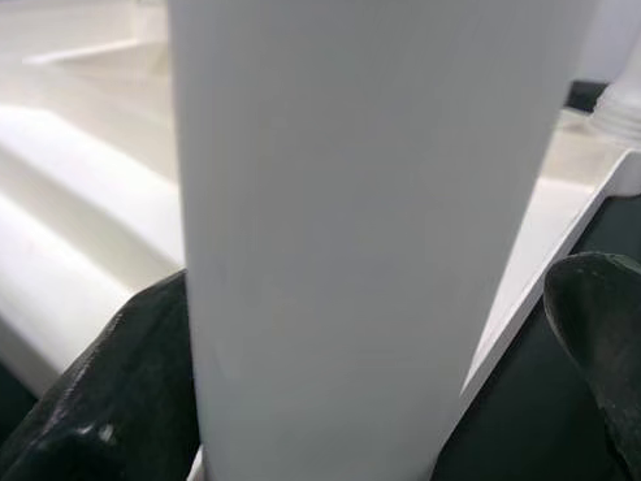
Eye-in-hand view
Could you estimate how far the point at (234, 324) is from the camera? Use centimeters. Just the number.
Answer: 5.9
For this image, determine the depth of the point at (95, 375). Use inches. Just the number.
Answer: 2.5
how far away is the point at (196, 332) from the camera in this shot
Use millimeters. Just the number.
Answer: 65
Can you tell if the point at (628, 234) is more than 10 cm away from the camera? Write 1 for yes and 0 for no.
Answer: 1
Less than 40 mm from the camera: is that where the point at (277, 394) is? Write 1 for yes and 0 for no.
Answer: 0
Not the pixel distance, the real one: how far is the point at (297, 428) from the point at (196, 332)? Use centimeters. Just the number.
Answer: 1.7
